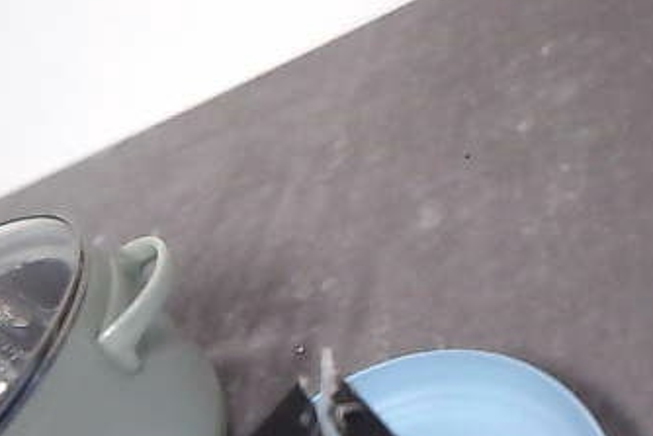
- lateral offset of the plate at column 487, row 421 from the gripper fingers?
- Right 0.074 m.
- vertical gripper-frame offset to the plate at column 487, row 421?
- Down 0.147 m.
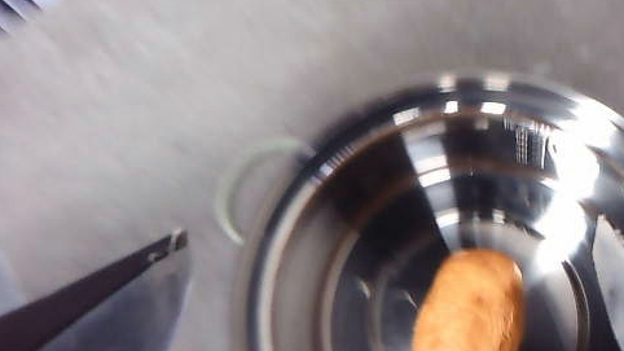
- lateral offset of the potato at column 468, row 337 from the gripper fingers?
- Right 0.036 m.
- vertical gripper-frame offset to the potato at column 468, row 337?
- Down 0.133 m.
